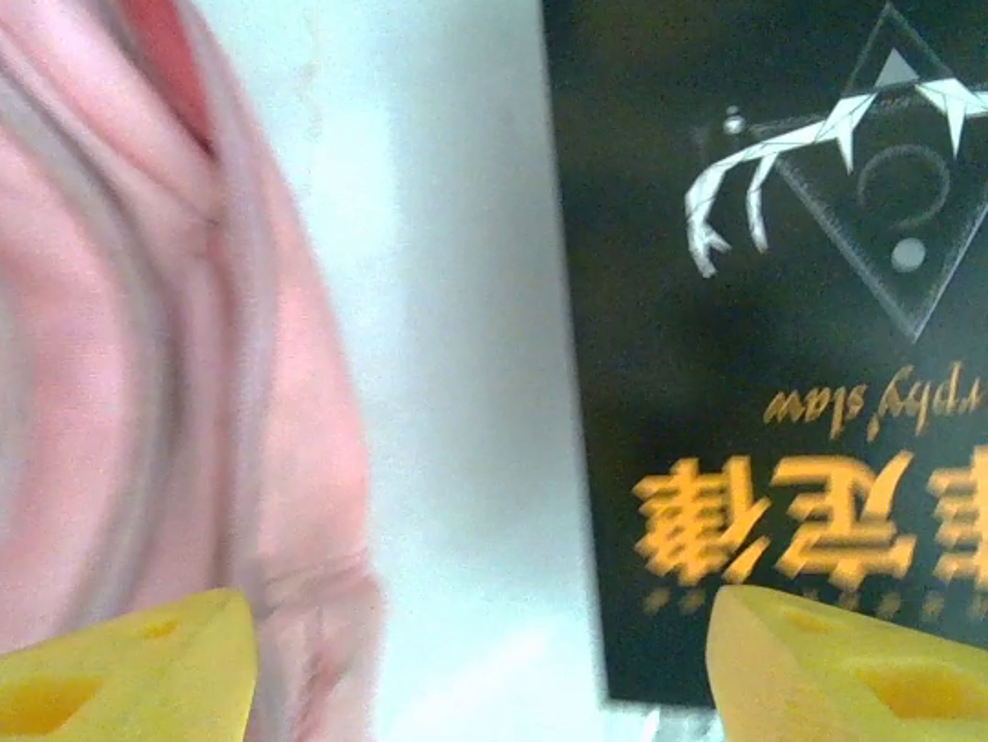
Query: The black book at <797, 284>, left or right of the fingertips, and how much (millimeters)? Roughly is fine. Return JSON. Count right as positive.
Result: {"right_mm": 68}
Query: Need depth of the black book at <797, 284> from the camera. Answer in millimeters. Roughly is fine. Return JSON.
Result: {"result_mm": 154}
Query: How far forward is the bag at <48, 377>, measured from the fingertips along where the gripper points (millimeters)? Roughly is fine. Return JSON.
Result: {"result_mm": 82}
